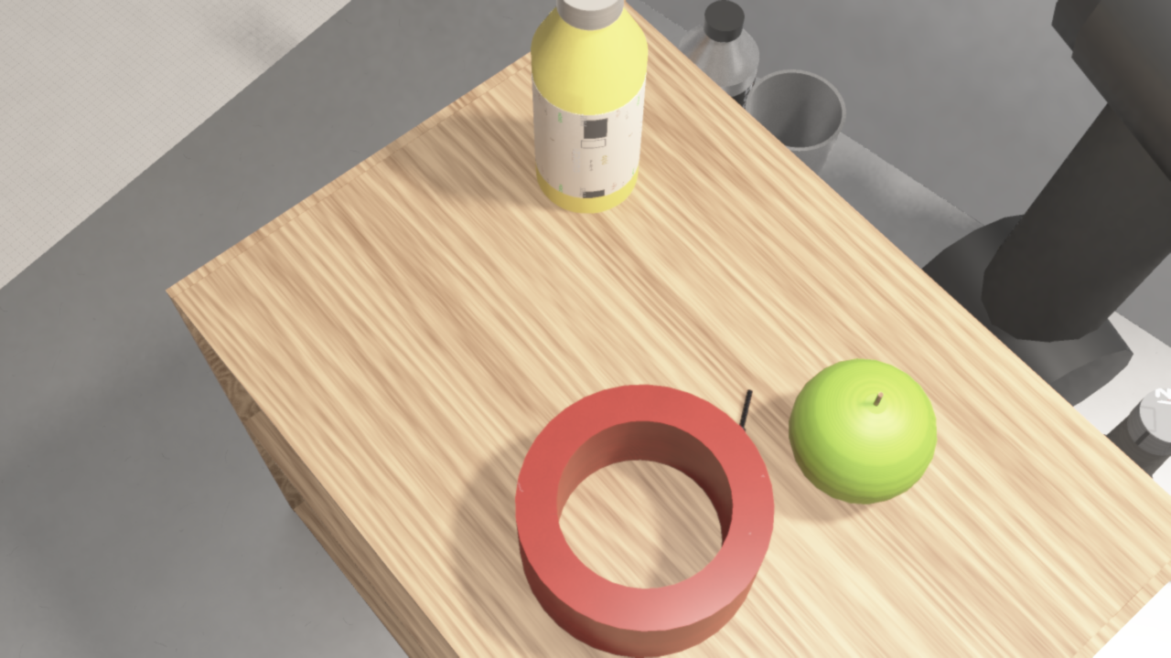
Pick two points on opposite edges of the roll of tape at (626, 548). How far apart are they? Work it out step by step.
True span ≈ 11.9 cm
Edges: (584, 643), (694, 395)
Span in the image = √((694 − 584)² + (643 − 395)²) = 271 px
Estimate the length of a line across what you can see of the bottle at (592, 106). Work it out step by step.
True span ≈ 5.2 cm
Edges: (532, 106), (642, 106)
Span in the image = 642 − 532 = 110 px
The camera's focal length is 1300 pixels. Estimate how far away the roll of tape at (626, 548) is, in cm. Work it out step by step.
Depth = focal length × true span / span in the image = 1300 × 11.9 / 271 = 57.1 cm
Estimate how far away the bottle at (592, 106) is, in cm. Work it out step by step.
Depth = focal length × true span / span in the image = 1300 × 5.2 / 110 = 61.5 cm
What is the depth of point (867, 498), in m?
0.579
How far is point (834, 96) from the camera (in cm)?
98.9
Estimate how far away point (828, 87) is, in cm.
99.1
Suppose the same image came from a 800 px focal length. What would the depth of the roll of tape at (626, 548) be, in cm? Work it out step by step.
Depth = focal length × true span / span in the image = 800 × 11.9 / 271 = 35.1 cm
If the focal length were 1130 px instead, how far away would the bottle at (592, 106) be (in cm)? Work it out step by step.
Depth = focal length × true span / span in the image = 1130 × 5.2 / 110 = 53.4 cm
